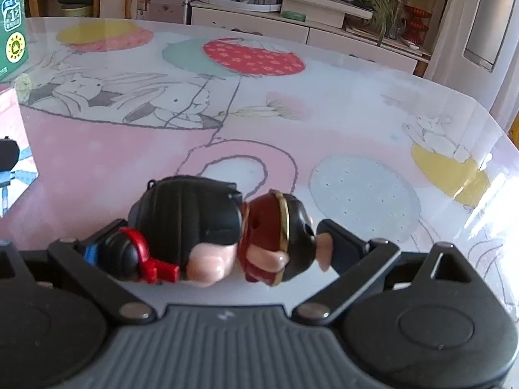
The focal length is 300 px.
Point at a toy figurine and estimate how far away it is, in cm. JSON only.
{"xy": [189, 228], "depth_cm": 10.0}
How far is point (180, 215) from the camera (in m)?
0.101
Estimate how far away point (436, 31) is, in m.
1.129
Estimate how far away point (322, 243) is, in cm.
10.7
